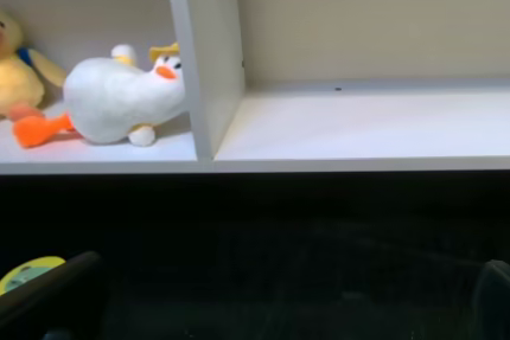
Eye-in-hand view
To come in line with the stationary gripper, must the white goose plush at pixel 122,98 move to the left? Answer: Nope.
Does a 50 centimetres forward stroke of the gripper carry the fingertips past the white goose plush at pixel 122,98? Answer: Yep.
